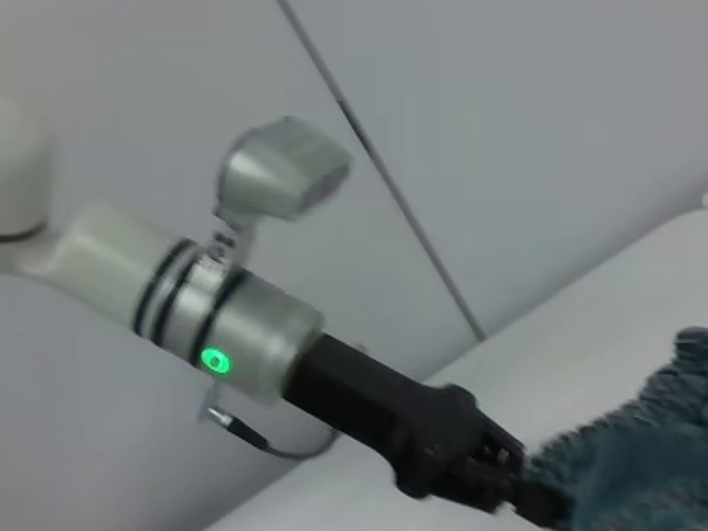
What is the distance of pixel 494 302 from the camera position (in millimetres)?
956

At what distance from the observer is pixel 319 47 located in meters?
0.88

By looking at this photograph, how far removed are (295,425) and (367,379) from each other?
0.38m

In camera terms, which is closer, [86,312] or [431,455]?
[431,455]

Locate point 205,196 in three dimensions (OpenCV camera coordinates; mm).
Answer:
(-115, -54, 872)

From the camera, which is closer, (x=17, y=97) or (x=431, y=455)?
(x=431, y=455)

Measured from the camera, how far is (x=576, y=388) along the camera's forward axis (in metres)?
0.77

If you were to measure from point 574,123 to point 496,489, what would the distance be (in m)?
0.46

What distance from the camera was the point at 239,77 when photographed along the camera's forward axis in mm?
865

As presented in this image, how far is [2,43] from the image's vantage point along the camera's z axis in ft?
2.69

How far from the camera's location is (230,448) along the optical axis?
3.026 feet

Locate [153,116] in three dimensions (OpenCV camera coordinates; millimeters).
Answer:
(-153, -114, 853)

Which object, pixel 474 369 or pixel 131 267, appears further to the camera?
pixel 474 369

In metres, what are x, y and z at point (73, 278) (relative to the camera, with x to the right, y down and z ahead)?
(-0.148, 0.007, 0.589)

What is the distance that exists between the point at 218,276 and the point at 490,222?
414mm

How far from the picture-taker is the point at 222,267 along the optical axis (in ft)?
1.89

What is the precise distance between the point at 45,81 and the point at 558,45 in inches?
16.00

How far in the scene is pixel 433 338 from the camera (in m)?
0.95

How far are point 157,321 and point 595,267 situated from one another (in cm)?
50.3

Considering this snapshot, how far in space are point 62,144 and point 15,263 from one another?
24.8 centimetres

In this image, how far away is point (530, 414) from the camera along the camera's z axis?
2.525ft
